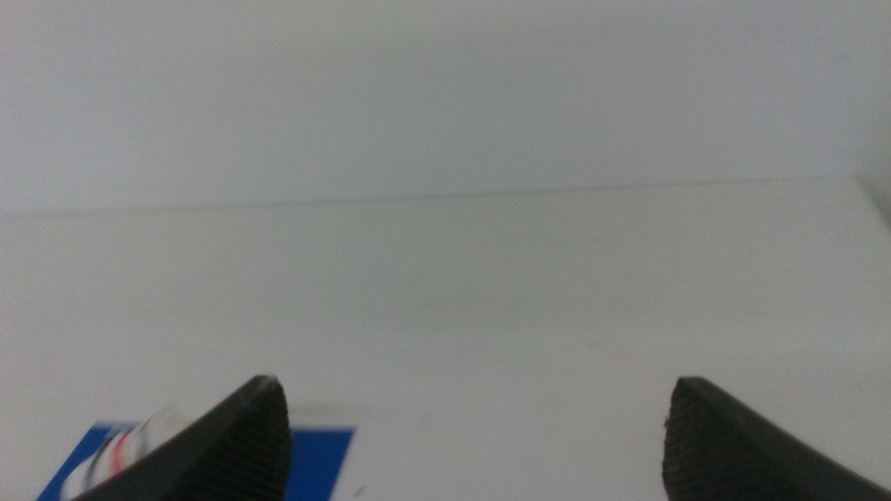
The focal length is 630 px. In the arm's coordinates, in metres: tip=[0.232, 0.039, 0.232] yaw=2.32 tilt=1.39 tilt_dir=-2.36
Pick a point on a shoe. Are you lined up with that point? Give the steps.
Shoe: pixel (144, 437)
Going straight down, the gripper lands: below the picture
Gap right in the picture: about -0.212 m
Gap up in the picture: about 0.178 m
Picture right, in the arm's axes = (cos(yaw), sin(yaw)) = (cos(2.32), sin(2.32)) = (-0.681, 0.732)
Picture up, in the arm's axes = (-sin(yaw), cos(yaw)) = (-0.732, -0.681)
Move = gap right * picture right + gap up * picture up = -0.212 * (-0.681, 0.732) + 0.178 * (-0.732, -0.681) = (0.014, -0.276) m
Target = tip + move = (0.232, 0.039) + (0.014, -0.276) = (0.246, -0.237) m
Length of the move = sqrt(0.014^2 + (-0.276)^2) = 0.276 m
Lined up (within 0.02 m)? 0.276 >= 0.02, so no
